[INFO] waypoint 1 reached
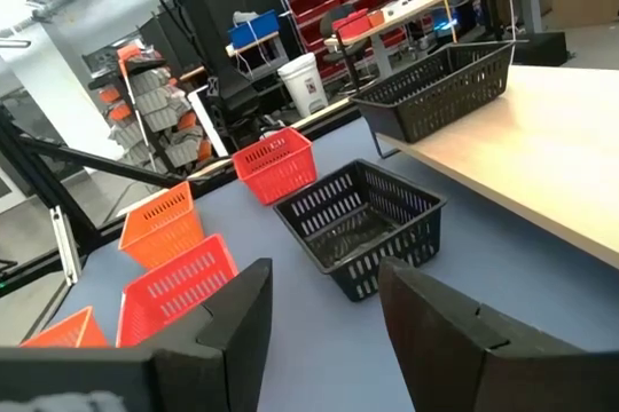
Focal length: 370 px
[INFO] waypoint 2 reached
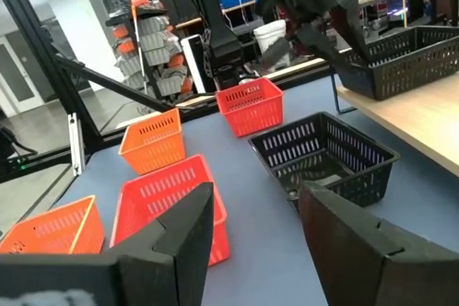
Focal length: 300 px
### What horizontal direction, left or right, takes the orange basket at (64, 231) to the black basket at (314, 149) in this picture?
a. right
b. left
a

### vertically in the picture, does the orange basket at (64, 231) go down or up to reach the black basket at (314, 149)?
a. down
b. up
b

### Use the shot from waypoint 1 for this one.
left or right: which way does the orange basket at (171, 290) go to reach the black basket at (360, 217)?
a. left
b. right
b

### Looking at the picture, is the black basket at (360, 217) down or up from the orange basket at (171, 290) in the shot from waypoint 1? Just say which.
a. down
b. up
b

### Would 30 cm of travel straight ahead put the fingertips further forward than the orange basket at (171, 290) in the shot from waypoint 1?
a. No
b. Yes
b

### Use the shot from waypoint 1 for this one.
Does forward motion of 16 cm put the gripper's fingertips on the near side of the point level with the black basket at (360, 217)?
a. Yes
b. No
a

